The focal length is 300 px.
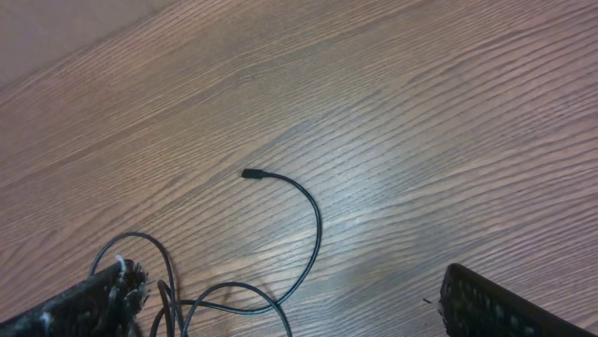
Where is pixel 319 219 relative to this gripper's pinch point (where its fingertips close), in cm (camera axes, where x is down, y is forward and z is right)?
(2.2, 23.8, 2.5)

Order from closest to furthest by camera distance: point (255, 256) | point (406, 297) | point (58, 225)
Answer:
point (406, 297), point (255, 256), point (58, 225)

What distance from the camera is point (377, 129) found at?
1.131 feet

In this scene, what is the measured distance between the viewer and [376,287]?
0.309 m

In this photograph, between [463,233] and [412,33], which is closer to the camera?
[463,233]

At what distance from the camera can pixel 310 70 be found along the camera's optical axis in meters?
0.377

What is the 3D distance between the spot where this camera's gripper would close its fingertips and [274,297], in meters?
0.254

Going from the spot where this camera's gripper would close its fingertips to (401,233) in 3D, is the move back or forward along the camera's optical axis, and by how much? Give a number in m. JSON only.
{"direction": "forward", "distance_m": 0.221}

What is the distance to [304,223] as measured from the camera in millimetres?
336

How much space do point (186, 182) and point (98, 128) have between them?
0.527ft

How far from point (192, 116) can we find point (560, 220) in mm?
422

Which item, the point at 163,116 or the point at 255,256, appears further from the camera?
the point at 163,116

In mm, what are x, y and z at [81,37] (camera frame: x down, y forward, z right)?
(-191, 443, -317)

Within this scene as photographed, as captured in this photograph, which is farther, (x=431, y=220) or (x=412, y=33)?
(x=412, y=33)

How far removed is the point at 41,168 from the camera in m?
0.418

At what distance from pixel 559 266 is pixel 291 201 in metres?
0.267

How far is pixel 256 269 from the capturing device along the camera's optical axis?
33.5cm

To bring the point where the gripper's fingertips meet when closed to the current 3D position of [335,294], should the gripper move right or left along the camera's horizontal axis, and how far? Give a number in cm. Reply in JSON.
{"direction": "right", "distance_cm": 4.1}

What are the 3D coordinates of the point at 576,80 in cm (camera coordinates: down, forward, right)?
(-9.1, 31.8, 29.6)

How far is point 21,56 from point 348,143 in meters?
0.488

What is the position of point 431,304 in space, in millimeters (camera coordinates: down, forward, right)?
(135, 297, 133)

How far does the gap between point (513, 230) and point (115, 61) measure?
0.543 meters

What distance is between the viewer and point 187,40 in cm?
42.2

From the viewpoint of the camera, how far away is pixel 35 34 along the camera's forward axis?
16.33 inches

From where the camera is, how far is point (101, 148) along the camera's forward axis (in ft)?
1.337

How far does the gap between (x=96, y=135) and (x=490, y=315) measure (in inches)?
18.71

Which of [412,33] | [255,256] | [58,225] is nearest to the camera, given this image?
[255,256]
